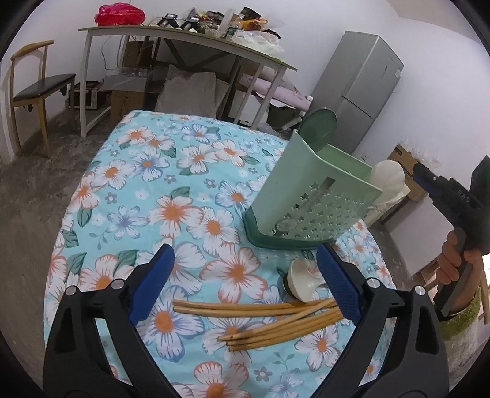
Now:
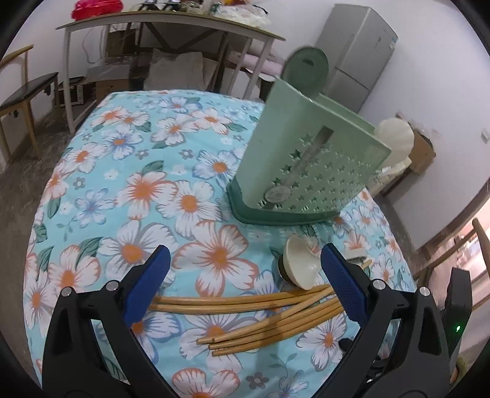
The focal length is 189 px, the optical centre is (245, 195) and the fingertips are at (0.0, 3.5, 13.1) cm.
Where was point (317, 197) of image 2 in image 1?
[317, 228]
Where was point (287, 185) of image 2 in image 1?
[295, 219]
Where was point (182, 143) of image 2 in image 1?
[205, 173]
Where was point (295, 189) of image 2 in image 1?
[301, 221]
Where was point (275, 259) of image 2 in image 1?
[280, 277]
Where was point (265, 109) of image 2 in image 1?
[282, 156]
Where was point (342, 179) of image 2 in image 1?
[339, 215]
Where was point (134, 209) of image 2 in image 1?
[166, 228]
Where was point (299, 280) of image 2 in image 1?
[299, 294]
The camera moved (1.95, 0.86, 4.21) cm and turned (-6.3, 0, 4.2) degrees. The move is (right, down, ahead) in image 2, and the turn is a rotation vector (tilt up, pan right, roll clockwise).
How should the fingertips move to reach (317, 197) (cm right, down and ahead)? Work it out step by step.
Same point in image 1: (317, 228)
Lens distortion: small
With the camera's turn undone = (317, 228) rotated by (6.3, 0, -4.2) degrees = (318, 202)
Disparity in y = 202 - 197 = 5 px, too small to triangulate
Depth ≈ 19.4 cm
Right of the camera ≈ 7.7 cm
Down from the camera ≈ 0.3 cm
From the fingertips = (right, down, depth) - fingertips = (7.7, 0.3, 19.4) - (0.0, 3.5, 13.1) = (7.7, -3.2, 6.3) cm
Between the fingers? no
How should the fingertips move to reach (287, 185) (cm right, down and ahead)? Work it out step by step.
Same point in image 1: (295, 219)
Lens distortion: small
With the camera's turn undone = (295, 219) rotated by (6.3, 0, -4.2) degrees = (296, 194)
Disparity in x = 296 - 287 = 9 px, too small to triangulate
Depth ≈ 16.8 cm
Right of the camera = (x - centre x) × depth / focal length = (287 - 245) × 16.8 / 189 = 3.7 cm
Down from the camera = (y - centre y) × depth / focal length = (185 - 195) × 16.8 / 189 = -0.9 cm
From the fingertips = (right, down, depth) - fingertips = (3.7, -0.9, 16.8) - (0.0, 3.5, 13.1) = (3.7, -4.4, 3.7) cm
Between the fingers? no
